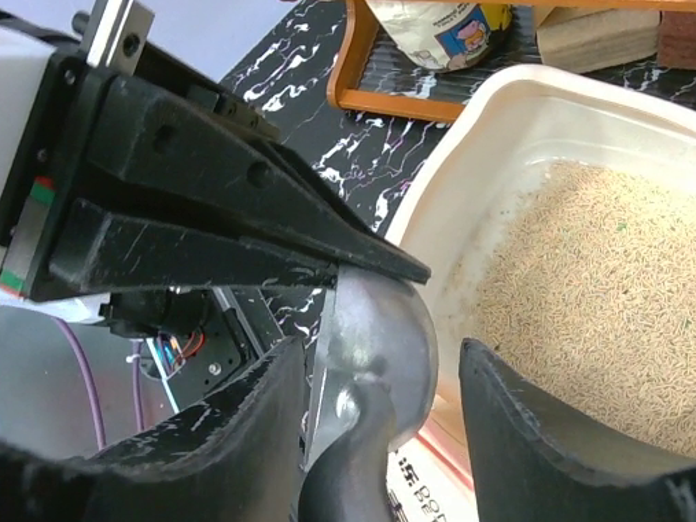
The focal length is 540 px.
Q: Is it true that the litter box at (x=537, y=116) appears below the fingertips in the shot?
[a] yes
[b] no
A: [b] no
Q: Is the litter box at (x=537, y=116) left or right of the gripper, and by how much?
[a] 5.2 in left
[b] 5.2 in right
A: [b] 5.2 in right
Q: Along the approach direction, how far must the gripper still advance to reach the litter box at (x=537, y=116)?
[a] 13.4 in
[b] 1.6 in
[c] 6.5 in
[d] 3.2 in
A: [a] 13.4 in
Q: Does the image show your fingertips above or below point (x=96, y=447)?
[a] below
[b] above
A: [b] above
